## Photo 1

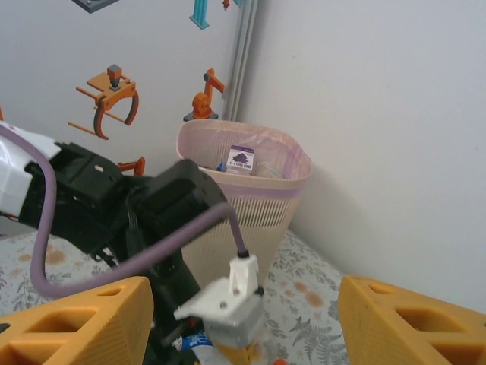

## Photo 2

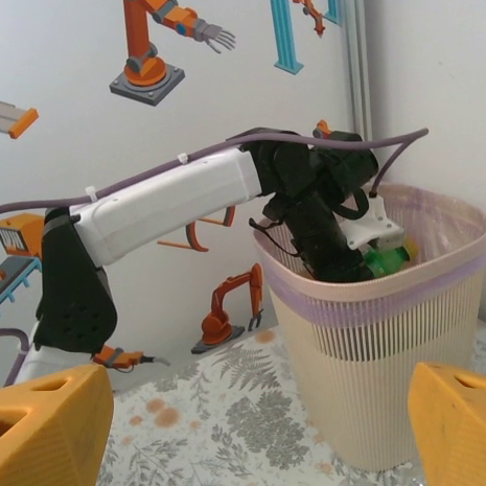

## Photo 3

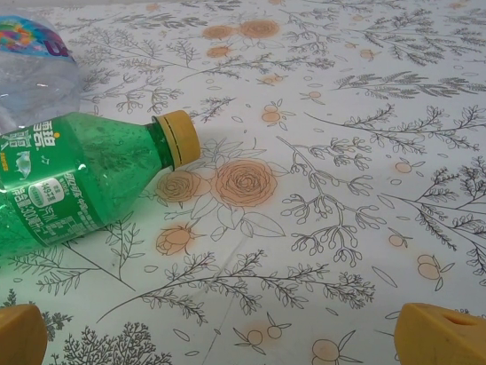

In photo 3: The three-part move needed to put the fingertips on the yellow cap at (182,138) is 20mm to the left, 16mm up and 112mm forward.
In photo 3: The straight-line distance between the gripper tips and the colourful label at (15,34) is 266mm.
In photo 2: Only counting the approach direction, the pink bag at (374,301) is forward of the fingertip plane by 261mm.
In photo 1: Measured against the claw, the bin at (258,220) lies right.
